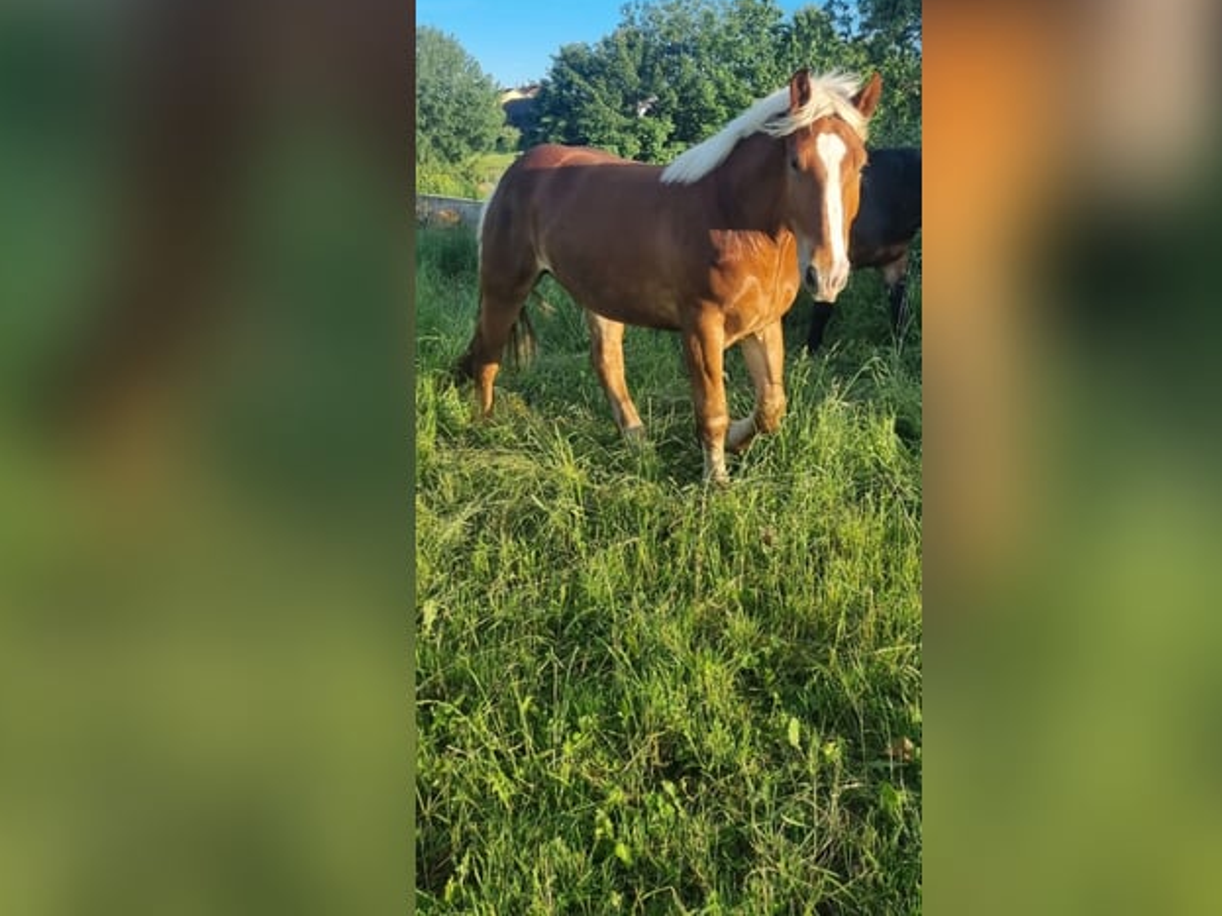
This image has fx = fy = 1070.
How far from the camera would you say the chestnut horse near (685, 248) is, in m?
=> 4.720 m.
